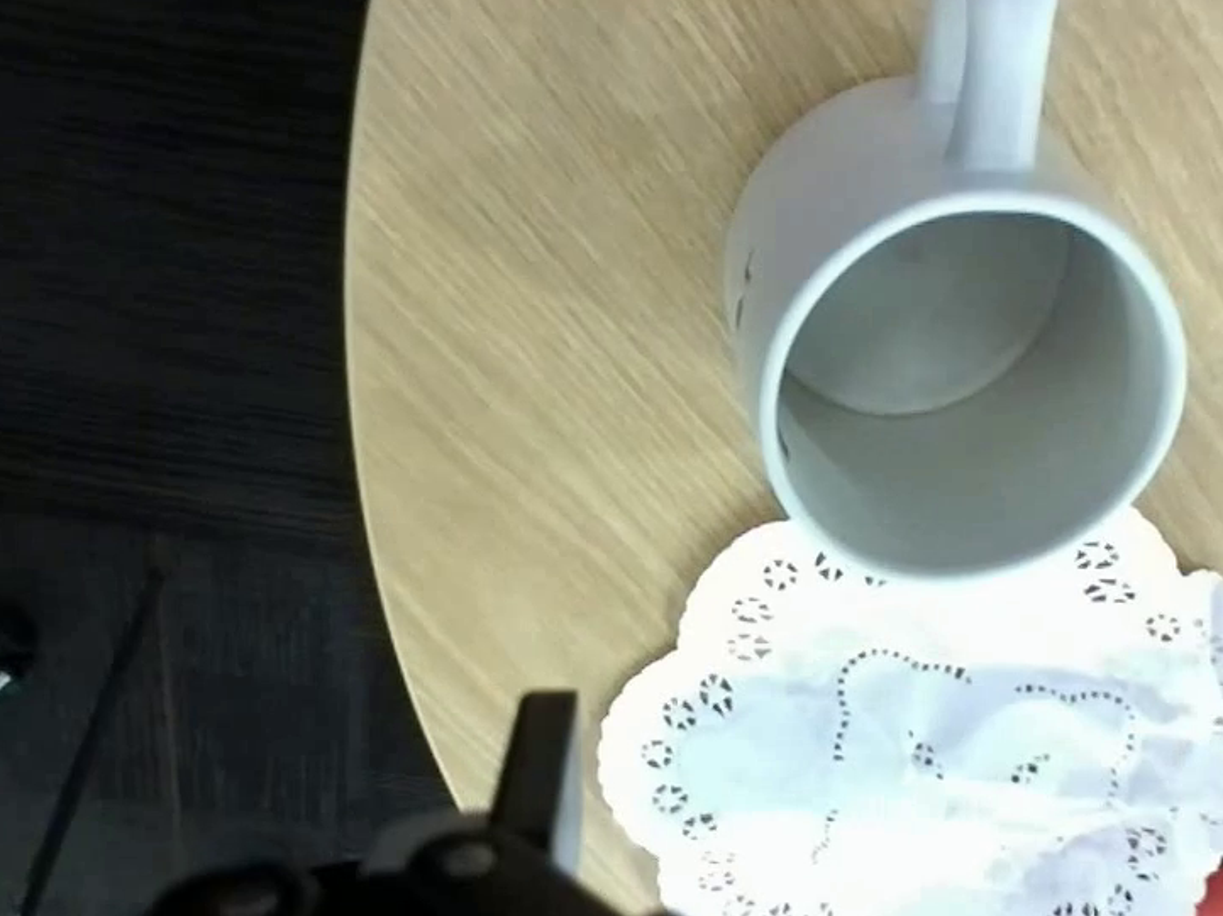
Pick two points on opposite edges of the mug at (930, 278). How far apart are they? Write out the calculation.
Physical span ≈ 12.2 cm
Edge pixels: (861, 87), (1032, 560)
Apparent span = sqrt((1032 - 861)^2 + (560 - 87)^2) = 503 px
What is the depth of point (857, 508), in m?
0.311
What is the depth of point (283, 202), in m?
1.089
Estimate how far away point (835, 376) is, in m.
0.357
